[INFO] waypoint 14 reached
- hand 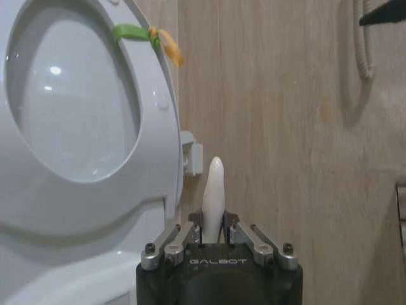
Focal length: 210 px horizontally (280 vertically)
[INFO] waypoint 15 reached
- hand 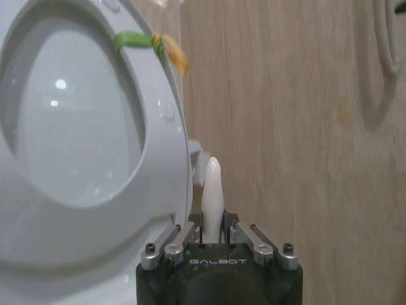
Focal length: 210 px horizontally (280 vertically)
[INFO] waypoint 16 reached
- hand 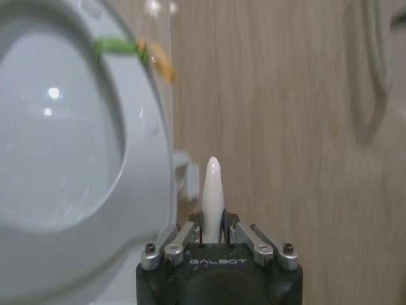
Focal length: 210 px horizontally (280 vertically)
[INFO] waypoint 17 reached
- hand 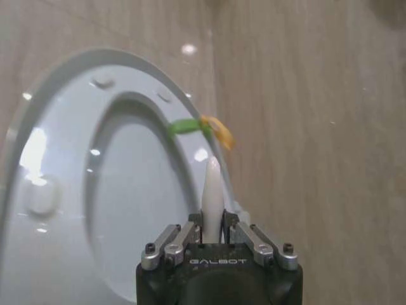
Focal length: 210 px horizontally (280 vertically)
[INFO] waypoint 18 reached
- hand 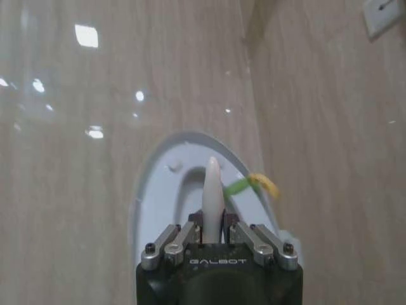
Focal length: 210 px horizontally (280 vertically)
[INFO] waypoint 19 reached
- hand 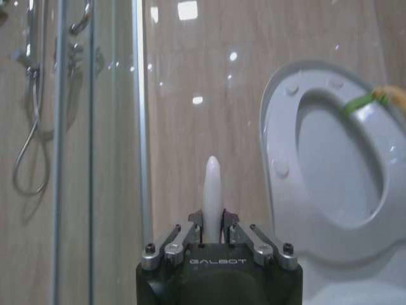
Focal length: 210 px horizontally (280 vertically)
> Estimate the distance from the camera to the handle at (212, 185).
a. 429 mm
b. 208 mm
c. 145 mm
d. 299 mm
b
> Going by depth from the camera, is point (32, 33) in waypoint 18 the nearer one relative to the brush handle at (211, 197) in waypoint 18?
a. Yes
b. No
b
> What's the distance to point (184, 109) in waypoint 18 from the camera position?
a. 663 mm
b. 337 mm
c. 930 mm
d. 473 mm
c
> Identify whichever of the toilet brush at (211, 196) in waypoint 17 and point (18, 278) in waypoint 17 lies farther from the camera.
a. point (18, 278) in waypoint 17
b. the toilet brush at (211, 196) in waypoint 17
a
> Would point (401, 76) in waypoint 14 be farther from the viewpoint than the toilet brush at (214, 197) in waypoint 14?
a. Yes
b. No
a
